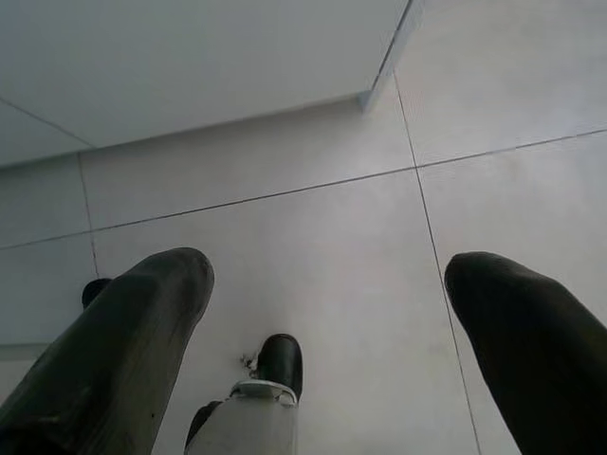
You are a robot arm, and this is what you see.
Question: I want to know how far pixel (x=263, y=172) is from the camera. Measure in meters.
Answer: 0.655

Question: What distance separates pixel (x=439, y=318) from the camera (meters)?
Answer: 0.616

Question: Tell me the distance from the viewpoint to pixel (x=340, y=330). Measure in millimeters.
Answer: 620

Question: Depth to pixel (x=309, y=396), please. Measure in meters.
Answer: 0.610

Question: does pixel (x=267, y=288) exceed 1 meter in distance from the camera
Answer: nope

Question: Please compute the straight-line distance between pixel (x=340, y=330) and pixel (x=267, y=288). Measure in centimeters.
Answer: 13.5

